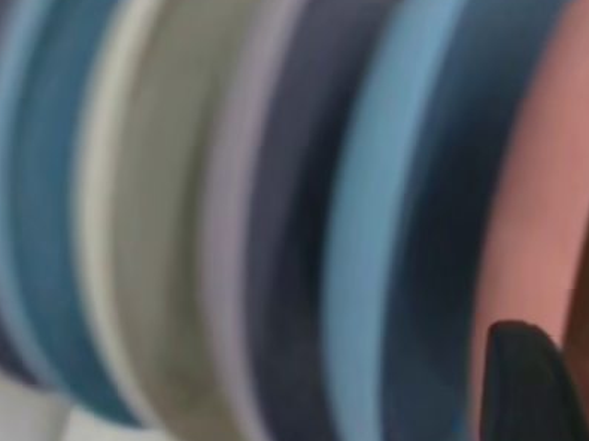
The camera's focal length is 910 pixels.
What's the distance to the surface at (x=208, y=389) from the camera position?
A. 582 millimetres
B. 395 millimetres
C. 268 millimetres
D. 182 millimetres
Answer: C.
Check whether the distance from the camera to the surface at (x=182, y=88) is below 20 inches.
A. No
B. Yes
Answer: B.
